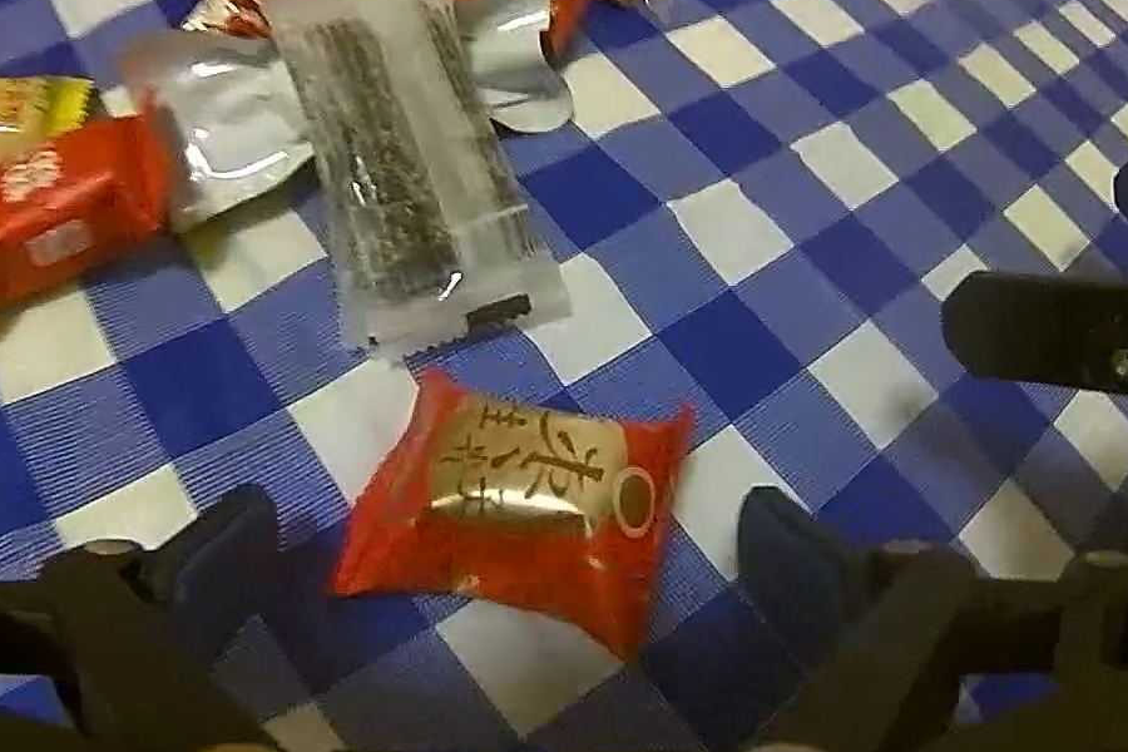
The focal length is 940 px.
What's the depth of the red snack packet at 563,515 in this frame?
154mm
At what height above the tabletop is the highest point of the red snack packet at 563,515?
32mm
